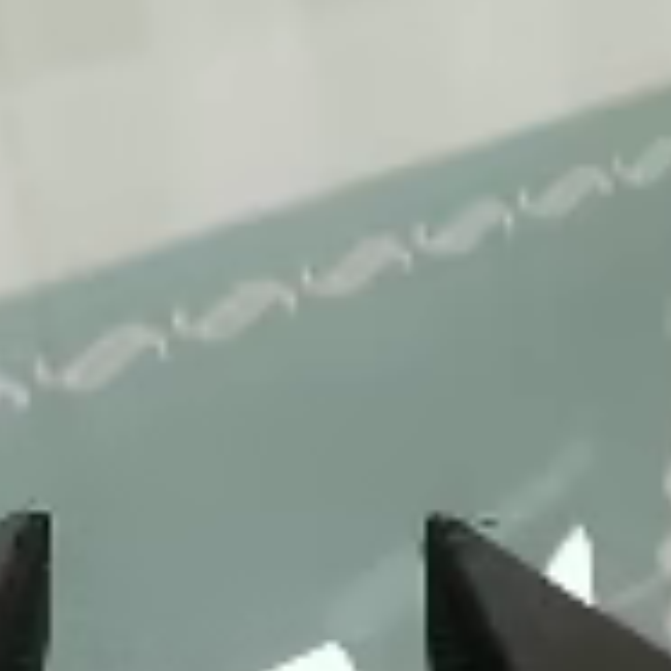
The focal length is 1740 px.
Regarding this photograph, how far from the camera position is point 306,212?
380 mm

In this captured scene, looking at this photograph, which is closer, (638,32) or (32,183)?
(32,183)

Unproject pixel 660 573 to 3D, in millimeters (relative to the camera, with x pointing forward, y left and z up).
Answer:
(476, -88, -65)

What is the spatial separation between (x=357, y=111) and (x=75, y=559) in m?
0.116

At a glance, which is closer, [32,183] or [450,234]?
[32,183]

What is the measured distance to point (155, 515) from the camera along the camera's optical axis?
365mm

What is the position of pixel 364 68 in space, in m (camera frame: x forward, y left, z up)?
(0.385, -0.006, 0.059)

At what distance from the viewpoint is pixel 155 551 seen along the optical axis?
366 mm

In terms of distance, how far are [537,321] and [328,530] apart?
79mm

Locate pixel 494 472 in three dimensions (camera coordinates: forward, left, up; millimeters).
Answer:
(429, -39, -34)

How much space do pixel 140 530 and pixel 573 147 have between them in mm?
149

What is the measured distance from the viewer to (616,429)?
45.7 centimetres

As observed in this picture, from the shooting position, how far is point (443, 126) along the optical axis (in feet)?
1.318

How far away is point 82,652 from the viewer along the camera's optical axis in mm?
357

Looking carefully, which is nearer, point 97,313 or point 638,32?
point 97,313

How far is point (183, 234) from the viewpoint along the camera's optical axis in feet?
1.182

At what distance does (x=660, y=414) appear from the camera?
0.467 metres

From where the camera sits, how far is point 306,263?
1.254 ft

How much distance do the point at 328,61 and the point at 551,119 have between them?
0.072 metres

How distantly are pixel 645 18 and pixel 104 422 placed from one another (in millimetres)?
181

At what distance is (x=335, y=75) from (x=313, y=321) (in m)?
0.054
